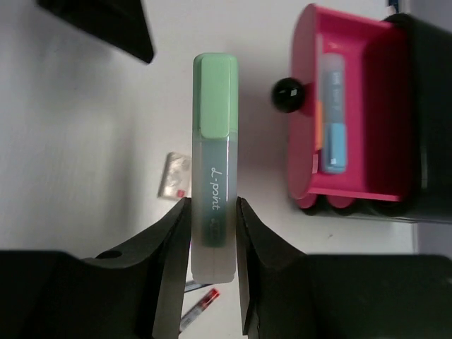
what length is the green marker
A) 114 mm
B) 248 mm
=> A)
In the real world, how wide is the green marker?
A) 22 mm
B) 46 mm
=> A)
